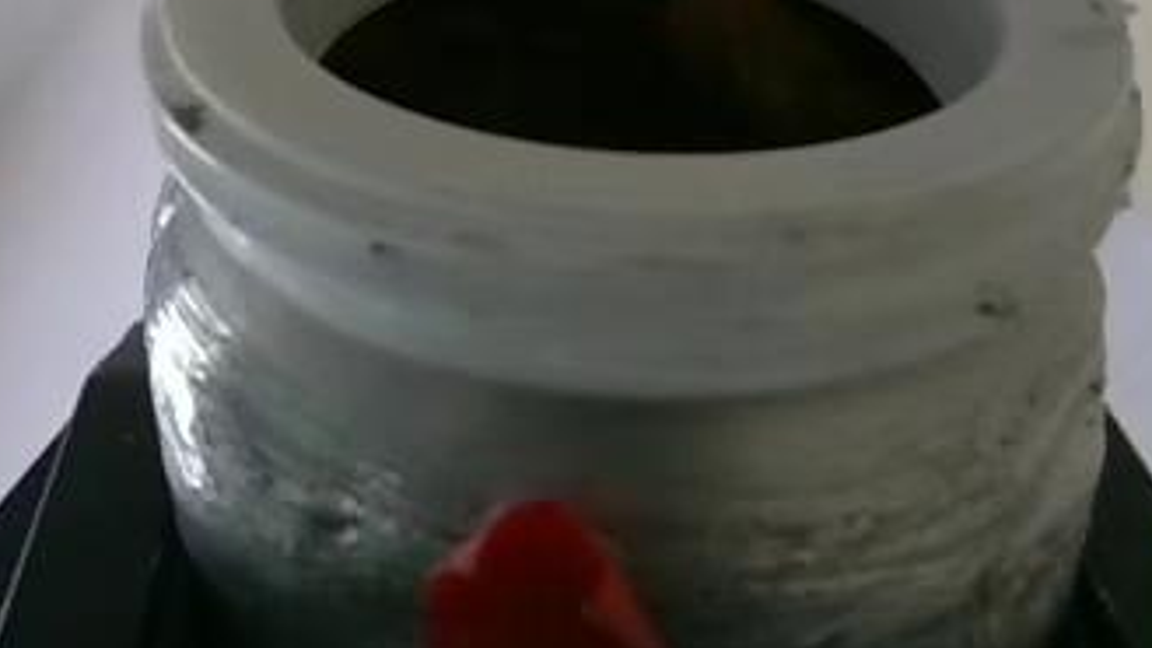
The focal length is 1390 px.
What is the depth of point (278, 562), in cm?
6.1
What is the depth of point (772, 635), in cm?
5.7
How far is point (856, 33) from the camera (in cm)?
6.8
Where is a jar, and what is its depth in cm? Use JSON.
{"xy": [800, 369], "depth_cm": 5.3}
